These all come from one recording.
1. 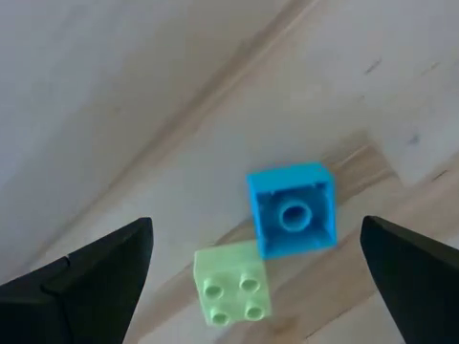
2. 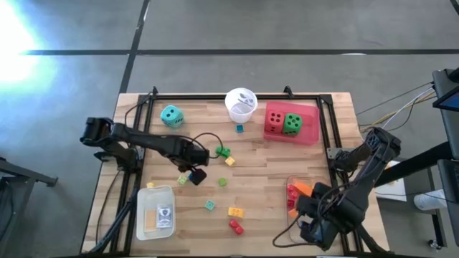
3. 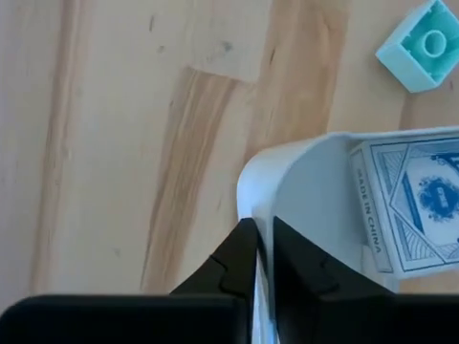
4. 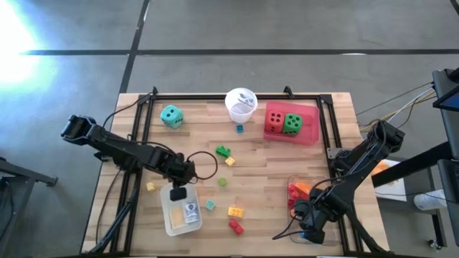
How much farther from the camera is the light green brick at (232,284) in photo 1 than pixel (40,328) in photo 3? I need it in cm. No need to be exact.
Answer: 10 cm
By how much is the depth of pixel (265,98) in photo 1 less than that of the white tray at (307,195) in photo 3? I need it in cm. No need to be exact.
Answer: 3 cm
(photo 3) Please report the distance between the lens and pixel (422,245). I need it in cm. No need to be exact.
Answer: 15 cm
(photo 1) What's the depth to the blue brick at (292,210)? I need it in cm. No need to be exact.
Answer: 13 cm
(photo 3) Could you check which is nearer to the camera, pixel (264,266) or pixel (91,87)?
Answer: pixel (264,266)
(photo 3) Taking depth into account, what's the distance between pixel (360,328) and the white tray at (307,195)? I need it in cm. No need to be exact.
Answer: 12 cm
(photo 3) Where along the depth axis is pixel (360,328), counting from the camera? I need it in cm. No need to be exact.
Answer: 4 cm
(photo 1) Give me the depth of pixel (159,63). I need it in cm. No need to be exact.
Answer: 12 cm
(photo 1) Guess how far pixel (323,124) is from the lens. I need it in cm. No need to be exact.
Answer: 14 cm
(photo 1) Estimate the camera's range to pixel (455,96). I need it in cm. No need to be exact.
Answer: 13 cm
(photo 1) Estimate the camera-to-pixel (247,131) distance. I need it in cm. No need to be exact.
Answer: 13 cm
